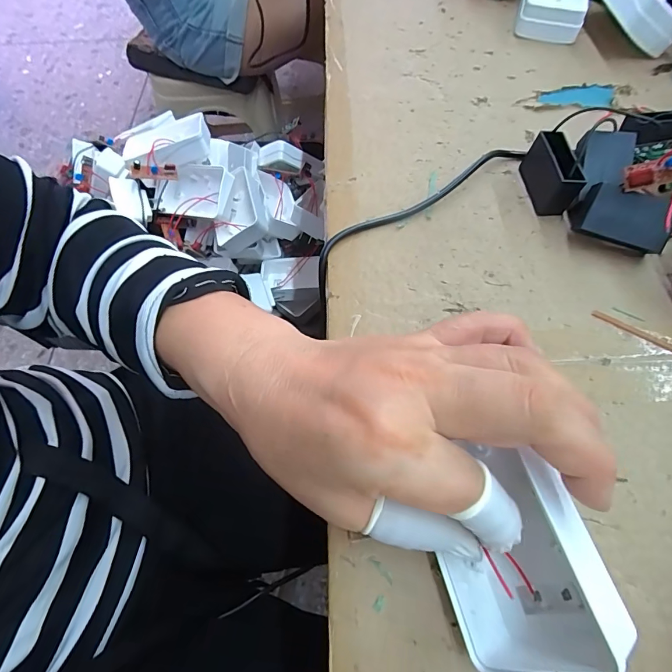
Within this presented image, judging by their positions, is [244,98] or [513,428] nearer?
[513,428]

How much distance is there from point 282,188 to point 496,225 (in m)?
0.354

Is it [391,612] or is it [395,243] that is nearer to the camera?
[391,612]

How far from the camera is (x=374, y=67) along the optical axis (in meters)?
0.355

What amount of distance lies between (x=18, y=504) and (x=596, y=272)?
386 mm

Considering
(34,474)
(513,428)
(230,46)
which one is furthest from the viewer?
(230,46)

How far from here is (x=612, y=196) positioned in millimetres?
237

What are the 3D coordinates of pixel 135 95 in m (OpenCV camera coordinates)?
(-0.891, -1.067, 1.756)

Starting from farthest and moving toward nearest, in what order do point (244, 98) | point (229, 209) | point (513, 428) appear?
point (244, 98) > point (229, 209) > point (513, 428)

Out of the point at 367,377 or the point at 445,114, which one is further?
the point at 445,114

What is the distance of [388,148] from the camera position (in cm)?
30.1

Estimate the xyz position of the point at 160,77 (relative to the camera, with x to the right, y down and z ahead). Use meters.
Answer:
(-0.407, -0.599, 0.916)

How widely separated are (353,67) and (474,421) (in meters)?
0.359

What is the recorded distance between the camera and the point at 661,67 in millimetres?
345

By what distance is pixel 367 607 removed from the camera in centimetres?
16.9

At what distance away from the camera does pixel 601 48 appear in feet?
1.190

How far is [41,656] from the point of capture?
0.780 ft

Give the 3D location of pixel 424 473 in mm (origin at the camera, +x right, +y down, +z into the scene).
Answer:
(26, 41, 119)

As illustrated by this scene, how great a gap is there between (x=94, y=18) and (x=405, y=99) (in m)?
2.599

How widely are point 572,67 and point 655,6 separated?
72mm

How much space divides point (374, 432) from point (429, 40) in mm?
405

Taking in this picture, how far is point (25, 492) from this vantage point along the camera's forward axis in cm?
24.9

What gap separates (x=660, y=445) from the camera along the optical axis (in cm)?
19.7
